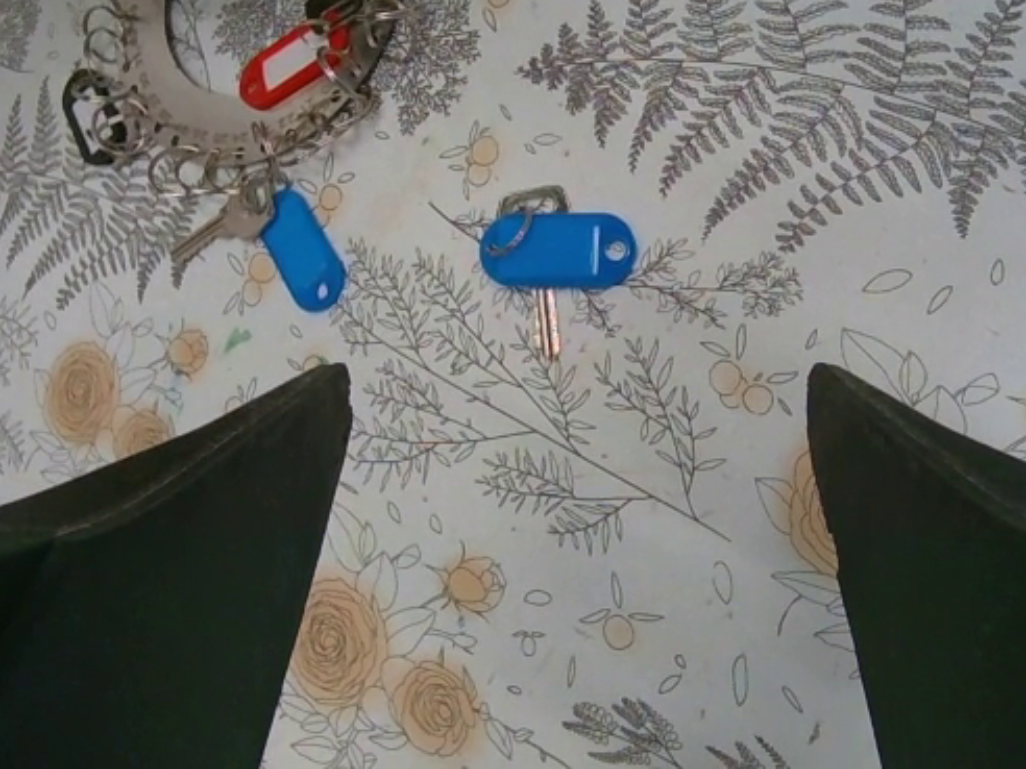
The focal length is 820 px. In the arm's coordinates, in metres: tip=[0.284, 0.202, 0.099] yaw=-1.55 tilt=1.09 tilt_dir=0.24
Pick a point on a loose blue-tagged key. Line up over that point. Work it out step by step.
Loose blue-tagged key: pixel (557, 249)
Where the gripper would land: (695, 396)
Gap right in the picture ≈ -0.039 m
Gap up in the picture ≈ 0.044 m
Picture right, in the arm's axes = (cos(yaw), sin(yaw)) = (cos(-1.55), sin(-1.55)) = (0.021, -1.000)
Picture up, in the arm's axes = (-sin(yaw), cos(yaw)) = (1.000, 0.021)
Move = gap right × picture right + gap up × picture up = -0.039 × (0.021, -1.000) + 0.044 × (1.000, 0.021) = (0.043, 0.040) m
Goal = tip + move = (0.284, 0.202) + (0.043, 0.040) = (0.327, 0.242) m
Distance to move = √(0.043² + 0.040²) = 0.059 m
Lined up before the move (within 0.02 m)? 0.059 ≥ 0.02, so no
